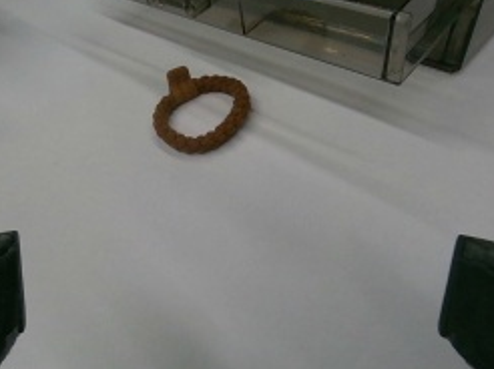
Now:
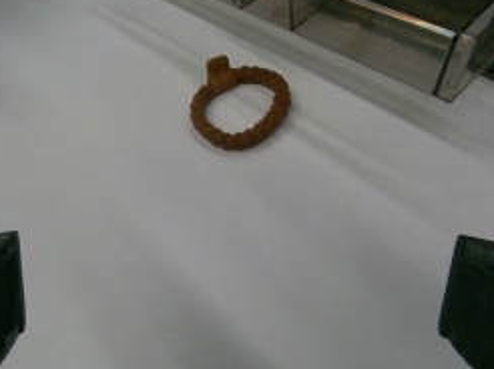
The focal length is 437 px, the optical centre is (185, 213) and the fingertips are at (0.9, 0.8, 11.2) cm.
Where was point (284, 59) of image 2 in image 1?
[241, 67]
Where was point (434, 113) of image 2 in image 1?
[389, 103]
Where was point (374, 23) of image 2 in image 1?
[327, 29]
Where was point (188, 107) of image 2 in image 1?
[151, 117]
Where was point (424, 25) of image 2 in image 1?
[363, 8]
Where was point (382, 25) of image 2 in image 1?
[334, 30]
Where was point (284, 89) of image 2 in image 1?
[243, 93]
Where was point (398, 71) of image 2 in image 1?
[348, 62]
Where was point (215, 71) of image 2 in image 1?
[177, 82]
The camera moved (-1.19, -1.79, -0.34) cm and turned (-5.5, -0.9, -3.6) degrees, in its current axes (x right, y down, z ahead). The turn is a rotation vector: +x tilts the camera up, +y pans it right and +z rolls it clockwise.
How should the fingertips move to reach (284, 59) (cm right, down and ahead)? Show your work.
In image 1: (241, 67)
Lens distortion: small
Without the rotation = (241, 67) rotated by (5.5, 0.9, 3.6) degrees = (261, 23)
Shift in y = 23 − 59 = -36 px
Pixels from centre = 23 − 213 = -190 px
Depth = (focal length × move down − pixels from centre × move ahead) ÷ shift = (437 × (-1.79) − (-190) × (-0.34)) ÷ (-36) = (-782.23 − 64.6) ÷ (-36) = -846.83 ÷ (-36) = 23.5 cm
Right of the camera = (x − centre x) × depth ÷ focal length = (284 − 185) × 23.5 ÷ 437 = 5.3 cm
Down from the camera = (y − centre y) × depth ÷ focal length = (59 − 213) × 23.5 ÷ 437 = -8.3 cm
Offset = (right, down, depth) − fingertips = (5.3, -8.3, 23.5) − (0.9, 0.8, 11.2) = (4.4, -9.1, 12.3) cm
Is that point where the fingertips would close? no
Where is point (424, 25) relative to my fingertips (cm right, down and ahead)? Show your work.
In image 1: (363, 8)
Lens distortion: small
Without the rotation = (363, 8) rotated by (5.5, 0.9, 3.6) degrees = (395, -35)
Shift in y = -35 − 25 = -60 px
Pixels from centre = -35 − 213 = -248 px
Depth = (focal length × move down − pixels from centre × move ahead) ÷ shift = (437 × (-1.79) − (-248) × (-0.34)) ÷ (-60) = (-782.23 − 84.32) ÷ (-60) = -866.55 ÷ (-60) = 14.4 cm
Right of the camera ≈ 8.0 cm
Down from the camera ≈ -6.3 cm
Offset = (right, down, depth) − fingertips = (8.0, -6.3, 14.4) − (0.9, 0.8, 11.2) = (7.1, -7.1, 3.2) cm
Is that point where the fingertips would close? no
